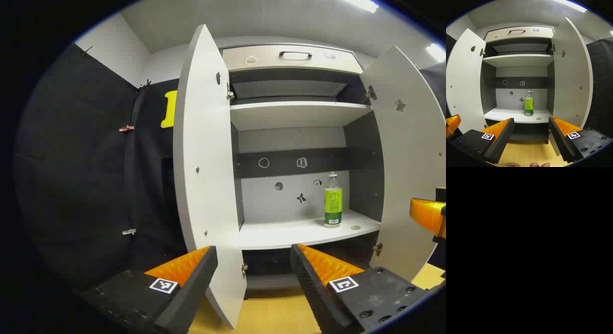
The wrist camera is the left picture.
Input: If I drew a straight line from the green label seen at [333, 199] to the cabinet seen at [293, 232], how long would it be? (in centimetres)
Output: 18.2cm
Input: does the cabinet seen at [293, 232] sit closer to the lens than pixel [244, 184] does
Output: yes
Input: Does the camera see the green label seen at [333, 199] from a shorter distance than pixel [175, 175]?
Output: no
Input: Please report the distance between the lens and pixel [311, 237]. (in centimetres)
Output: 39.1cm
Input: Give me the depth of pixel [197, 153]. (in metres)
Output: 0.223m
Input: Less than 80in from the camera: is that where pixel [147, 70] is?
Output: yes
